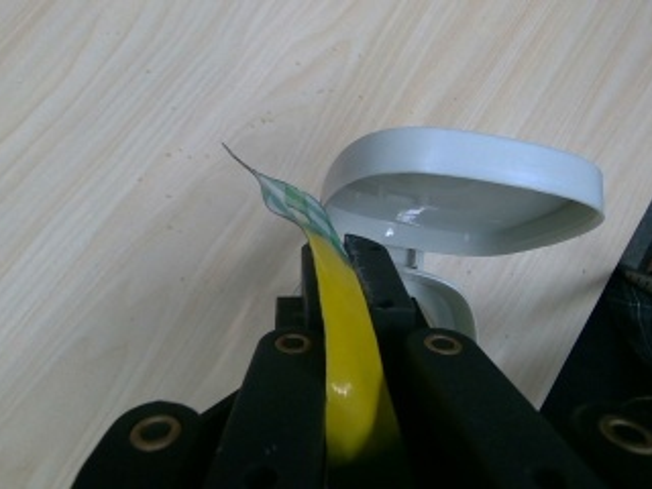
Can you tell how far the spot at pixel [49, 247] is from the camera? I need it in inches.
9.8 in

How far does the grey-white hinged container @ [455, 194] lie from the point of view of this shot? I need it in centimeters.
14.1 cm

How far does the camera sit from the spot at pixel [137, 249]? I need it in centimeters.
25.8 cm

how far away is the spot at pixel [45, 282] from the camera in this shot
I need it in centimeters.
24.7 cm

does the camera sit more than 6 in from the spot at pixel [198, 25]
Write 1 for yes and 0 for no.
1

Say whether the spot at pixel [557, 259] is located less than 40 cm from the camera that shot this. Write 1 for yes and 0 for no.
1

